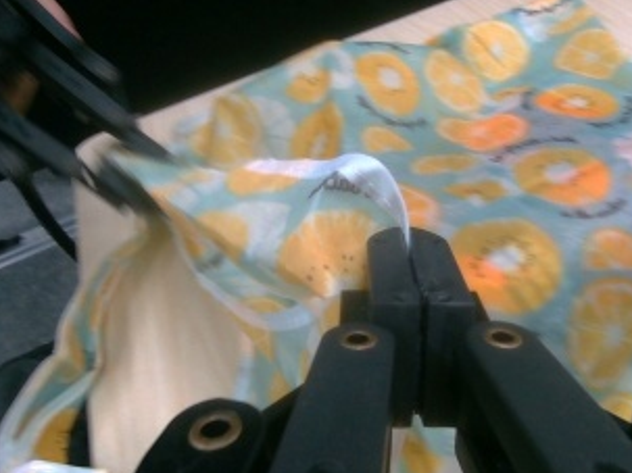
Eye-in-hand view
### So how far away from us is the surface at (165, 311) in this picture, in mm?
The surface at (165, 311) sits about 297 mm away.

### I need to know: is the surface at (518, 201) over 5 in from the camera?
yes

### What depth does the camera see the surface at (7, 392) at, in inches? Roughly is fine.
I'd say 14 in.

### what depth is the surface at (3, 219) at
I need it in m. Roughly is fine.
It's roughly 1.25 m from the lens.

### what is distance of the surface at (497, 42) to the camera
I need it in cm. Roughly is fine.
Approximately 33 cm.

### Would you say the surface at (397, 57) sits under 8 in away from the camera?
no

